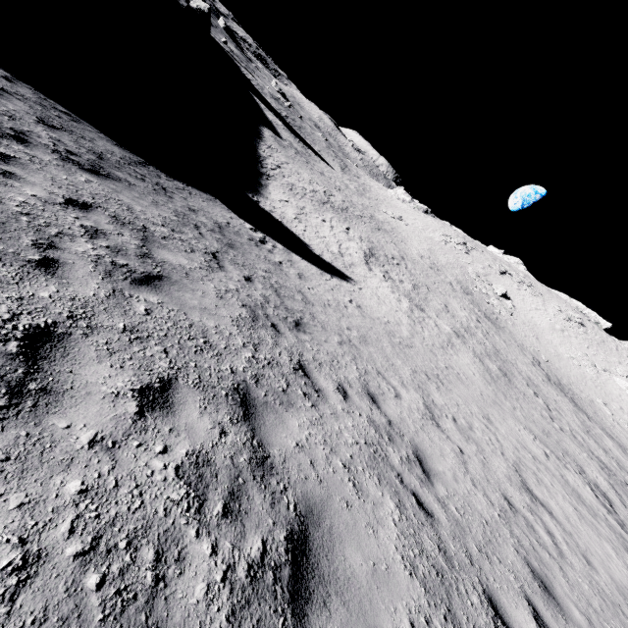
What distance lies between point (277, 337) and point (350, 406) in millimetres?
2048

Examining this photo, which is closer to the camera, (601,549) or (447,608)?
(447,608)

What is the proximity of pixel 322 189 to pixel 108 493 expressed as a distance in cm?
3810

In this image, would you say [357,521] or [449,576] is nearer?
[357,521]

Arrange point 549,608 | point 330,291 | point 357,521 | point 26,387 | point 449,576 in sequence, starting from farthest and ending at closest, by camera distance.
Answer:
point 330,291 → point 549,608 → point 449,576 → point 357,521 → point 26,387

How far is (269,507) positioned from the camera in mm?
2865

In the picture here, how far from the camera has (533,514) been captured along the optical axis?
7.56 m

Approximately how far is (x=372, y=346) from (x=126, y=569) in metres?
10.3

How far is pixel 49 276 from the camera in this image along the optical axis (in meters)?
3.39

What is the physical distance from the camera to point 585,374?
3981cm

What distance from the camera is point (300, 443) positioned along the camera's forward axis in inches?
158

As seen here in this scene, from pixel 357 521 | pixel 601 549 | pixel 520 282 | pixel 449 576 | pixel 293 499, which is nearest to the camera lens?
pixel 293 499

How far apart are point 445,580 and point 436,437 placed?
443 centimetres

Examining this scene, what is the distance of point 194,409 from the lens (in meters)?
3.24

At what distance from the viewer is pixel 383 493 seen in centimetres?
430

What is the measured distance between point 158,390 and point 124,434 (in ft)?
2.17

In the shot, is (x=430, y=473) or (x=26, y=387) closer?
(x=26, y=387)

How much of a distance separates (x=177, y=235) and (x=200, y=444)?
19.7ft

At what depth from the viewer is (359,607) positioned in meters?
2.62

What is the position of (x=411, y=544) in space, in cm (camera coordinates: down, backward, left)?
(277, -378, -117)

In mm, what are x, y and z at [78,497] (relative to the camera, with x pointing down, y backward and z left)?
(1138, -1953, 1462)

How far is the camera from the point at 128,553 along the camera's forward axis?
189 cm

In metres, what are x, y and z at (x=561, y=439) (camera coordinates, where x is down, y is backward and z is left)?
(6.66, -16.72, -13.19)
